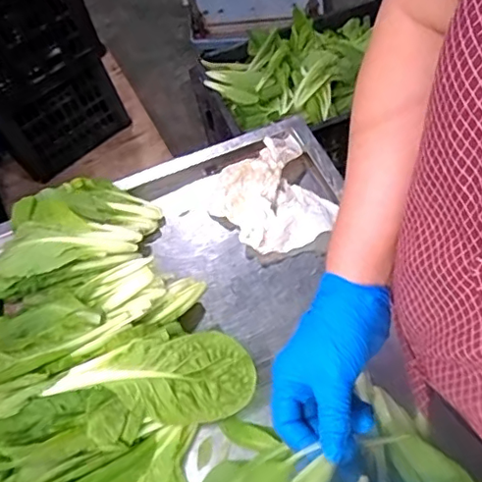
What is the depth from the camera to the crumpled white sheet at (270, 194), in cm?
66.2
